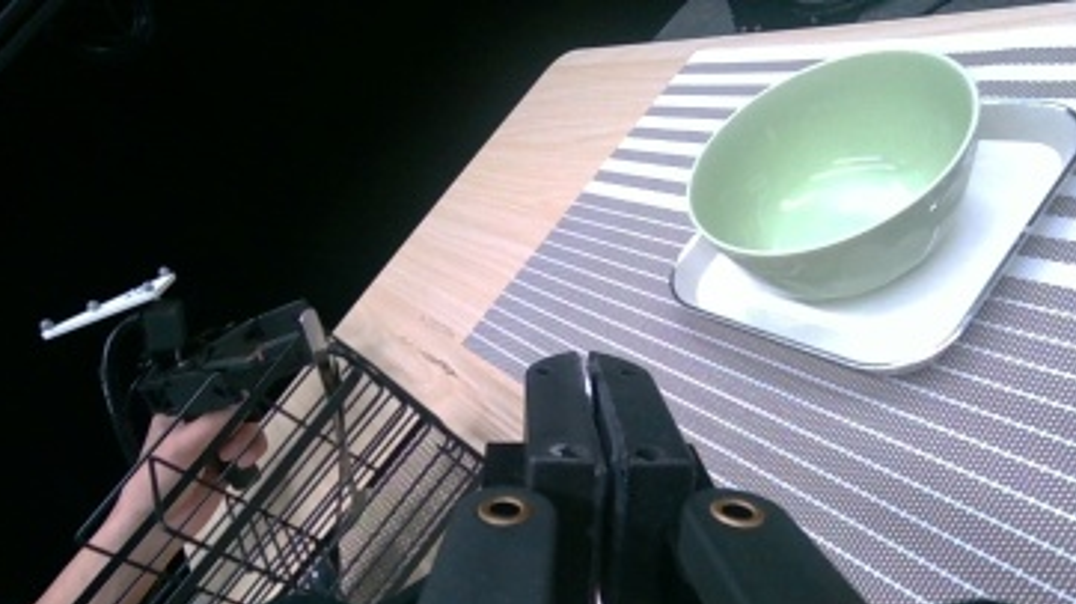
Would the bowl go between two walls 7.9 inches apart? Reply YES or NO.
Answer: YES
